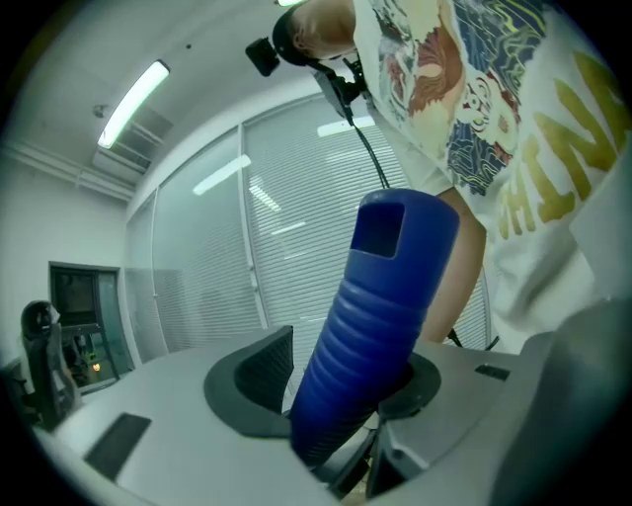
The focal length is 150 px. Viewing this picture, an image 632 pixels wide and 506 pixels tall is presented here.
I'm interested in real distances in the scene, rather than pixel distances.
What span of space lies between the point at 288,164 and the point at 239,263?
28.28 inches

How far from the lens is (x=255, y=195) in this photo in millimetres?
916

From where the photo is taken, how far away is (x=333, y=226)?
79.5cm

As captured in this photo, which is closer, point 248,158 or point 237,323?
point 237,323

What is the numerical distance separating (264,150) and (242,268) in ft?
2.865

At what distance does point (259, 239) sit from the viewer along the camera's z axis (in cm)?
87.3

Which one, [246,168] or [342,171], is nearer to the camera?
[342,171]

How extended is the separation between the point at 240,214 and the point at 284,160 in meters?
0.474

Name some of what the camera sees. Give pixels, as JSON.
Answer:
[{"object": "ribbed blue grip", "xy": [371, 325]}]

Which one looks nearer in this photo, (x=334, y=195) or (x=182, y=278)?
(x=334, y=195)

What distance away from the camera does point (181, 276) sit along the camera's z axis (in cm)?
97.3

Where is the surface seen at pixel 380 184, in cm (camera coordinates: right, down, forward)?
(34.5, -39.3, 76.4)

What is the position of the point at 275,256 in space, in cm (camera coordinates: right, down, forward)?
(-25.6, 1.5, 84.2)

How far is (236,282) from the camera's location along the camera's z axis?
859mm

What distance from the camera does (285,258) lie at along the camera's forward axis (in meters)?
0.828

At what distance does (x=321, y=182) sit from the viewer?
83.6 centimetres

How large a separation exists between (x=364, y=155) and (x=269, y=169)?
2.094ft

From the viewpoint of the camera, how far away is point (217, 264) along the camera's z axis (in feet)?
2.961
